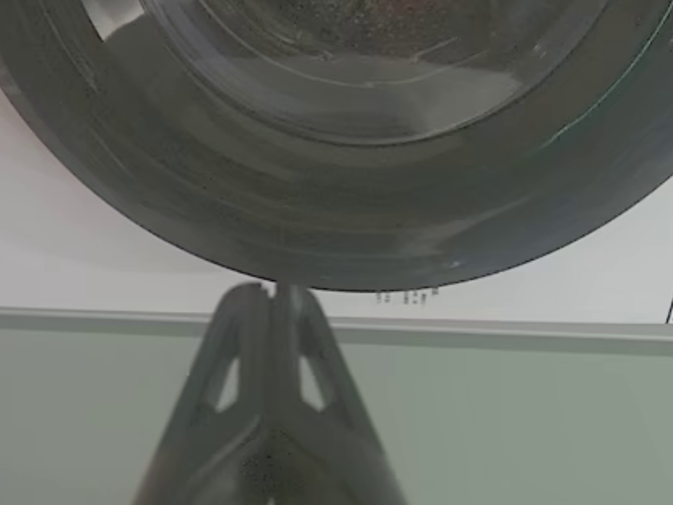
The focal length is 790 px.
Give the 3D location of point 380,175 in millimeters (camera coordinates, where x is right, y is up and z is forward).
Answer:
(29, 52, 537)

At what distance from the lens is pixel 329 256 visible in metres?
0.554

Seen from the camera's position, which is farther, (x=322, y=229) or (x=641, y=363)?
(x=641, y=363)

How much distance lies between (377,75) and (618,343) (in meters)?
0.297

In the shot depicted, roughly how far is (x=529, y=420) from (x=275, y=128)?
34.5 centimetres

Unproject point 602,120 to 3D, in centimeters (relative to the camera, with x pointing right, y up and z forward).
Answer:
(16.4, 8.1, 49.7)

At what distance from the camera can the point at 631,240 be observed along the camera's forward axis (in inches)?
22.72

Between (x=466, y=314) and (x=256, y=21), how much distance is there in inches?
10.66

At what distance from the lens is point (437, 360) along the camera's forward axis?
26.18 inches

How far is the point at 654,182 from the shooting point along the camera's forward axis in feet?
1.649

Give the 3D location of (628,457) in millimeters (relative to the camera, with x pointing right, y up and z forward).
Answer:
(258, -182, 707)

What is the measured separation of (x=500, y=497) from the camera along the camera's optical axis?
74.8 centimetres

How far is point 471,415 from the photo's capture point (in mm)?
696

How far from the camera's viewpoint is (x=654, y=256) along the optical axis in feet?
1.916

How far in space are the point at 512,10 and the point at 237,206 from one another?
0.713 ft

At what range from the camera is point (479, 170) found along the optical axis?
0.529 meters

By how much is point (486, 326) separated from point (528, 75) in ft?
0.735

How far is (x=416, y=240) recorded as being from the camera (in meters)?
0.549

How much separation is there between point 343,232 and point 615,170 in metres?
0.180
